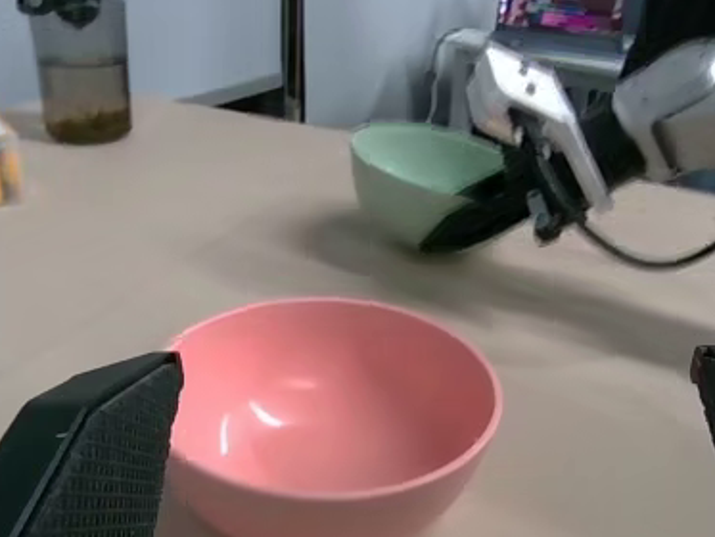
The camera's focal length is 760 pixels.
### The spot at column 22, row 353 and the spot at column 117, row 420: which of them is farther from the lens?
spot at column 22, row 353

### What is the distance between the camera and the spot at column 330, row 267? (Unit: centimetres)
49.7

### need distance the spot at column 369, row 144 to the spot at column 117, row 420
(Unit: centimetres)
49.8

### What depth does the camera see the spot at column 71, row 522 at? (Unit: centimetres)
6.7

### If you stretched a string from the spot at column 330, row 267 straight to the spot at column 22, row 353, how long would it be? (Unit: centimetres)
19.4

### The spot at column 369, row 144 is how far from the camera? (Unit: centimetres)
56.5

